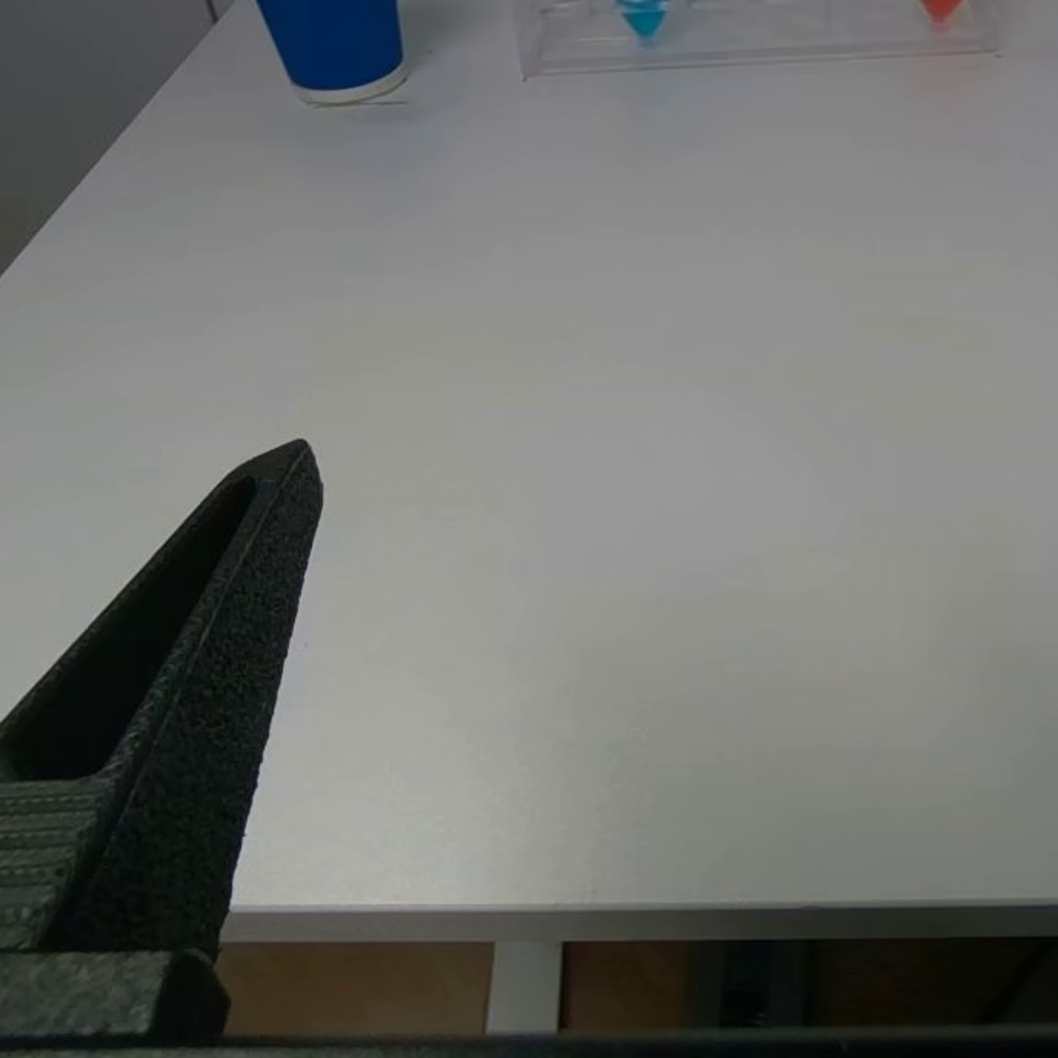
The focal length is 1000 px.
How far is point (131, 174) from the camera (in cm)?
47.0
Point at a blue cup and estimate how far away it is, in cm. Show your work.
Pixel: (336, 71)
Edge pixels: (270, 29), (398, 15)
Apparent size = √((398 − 270)² + (29 − 15)²) = 129 px
True size ≈ 6.2 cm
Distance from the camera = focal length × true size / apparent size = 1000 × 6.2 / 129 = 48.1 cm
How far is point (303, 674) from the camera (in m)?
0.26
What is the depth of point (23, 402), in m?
0.36
